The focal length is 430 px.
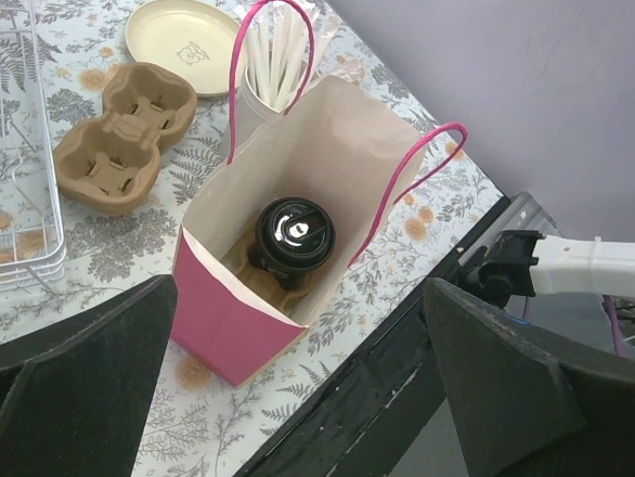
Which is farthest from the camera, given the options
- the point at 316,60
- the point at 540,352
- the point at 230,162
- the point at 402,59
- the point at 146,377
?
the point at 402,59

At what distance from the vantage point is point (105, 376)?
0.10 meters

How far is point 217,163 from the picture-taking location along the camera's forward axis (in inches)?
23.84

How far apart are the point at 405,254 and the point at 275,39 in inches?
14.29

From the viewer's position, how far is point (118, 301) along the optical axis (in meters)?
0.11

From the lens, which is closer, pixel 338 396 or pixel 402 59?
pixel 338 396

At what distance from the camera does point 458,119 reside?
0.85 metres

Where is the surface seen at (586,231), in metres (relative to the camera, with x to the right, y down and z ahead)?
(0.495, -0.013, 0.792)

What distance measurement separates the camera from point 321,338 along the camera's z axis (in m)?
0.56

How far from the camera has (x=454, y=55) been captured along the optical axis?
786mm

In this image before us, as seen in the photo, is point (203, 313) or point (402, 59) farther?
point (402, 59)

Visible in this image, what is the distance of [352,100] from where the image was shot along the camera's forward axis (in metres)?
0.39

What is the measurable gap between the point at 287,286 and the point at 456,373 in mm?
409

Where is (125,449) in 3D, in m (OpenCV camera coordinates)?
(-0.050, 0.055, 0.108)

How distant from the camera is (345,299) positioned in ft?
1.96

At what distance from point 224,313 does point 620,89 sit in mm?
680

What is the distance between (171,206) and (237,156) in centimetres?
27.4

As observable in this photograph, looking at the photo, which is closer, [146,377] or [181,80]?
[146,377]

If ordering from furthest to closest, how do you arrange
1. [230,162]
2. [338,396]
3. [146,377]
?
[338,396] → [230,162] → [146,377]

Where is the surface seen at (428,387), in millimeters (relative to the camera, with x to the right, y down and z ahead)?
(153, 205, 590)

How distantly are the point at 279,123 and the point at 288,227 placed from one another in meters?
0.14

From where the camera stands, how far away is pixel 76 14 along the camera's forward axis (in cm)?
61.7

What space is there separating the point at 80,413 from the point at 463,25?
0.84 meters
